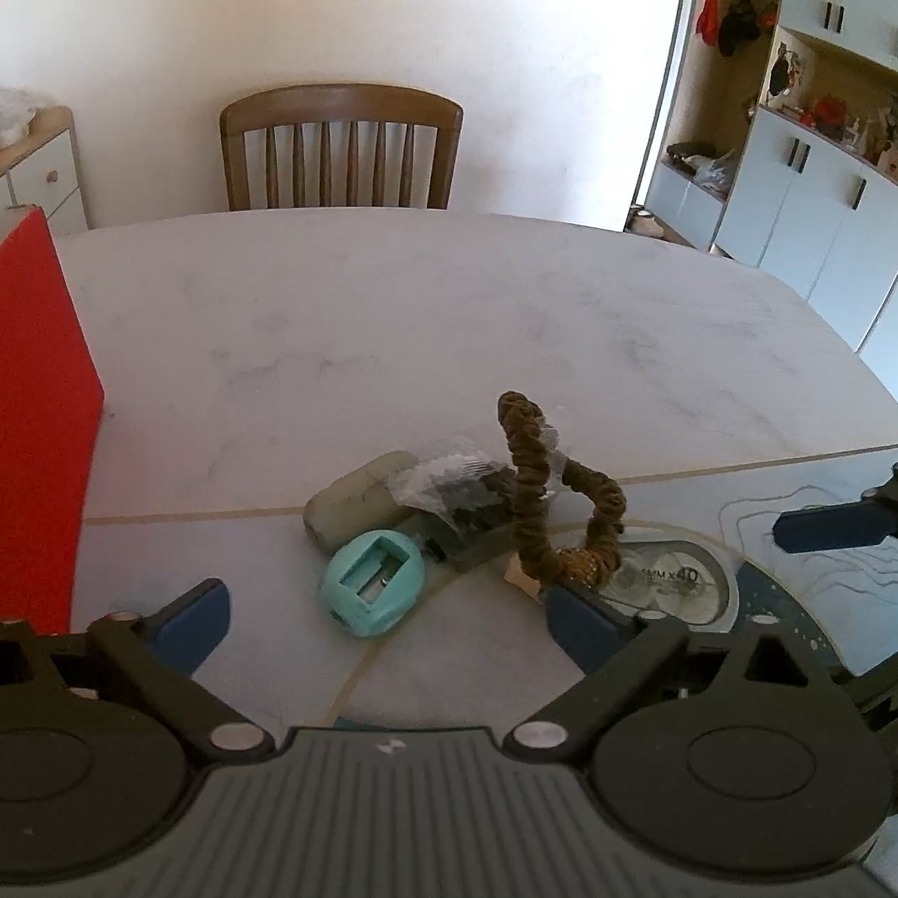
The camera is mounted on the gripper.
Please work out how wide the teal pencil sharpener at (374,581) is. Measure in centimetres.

3.7 cm

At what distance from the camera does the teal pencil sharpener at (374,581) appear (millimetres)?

167 mm

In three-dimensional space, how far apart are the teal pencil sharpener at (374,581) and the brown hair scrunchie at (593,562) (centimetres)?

7.2 cm

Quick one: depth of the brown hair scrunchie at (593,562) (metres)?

0.155 m

